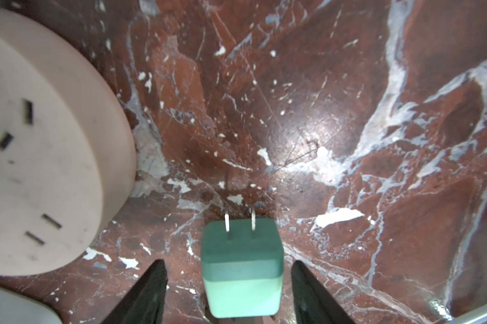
From the camera's view, which side of the gripper is the round socket on, right or left? Format: JSON

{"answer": "left"}

With y measured upward from the image's bottom edge, is the y of the round socket greater than the y of the green plug? Format: JSON

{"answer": "yes"}

Should someone push the round socket leftward, as the camera sees it, to bring it within the gripper's reach? Format: JSON

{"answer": "no"}

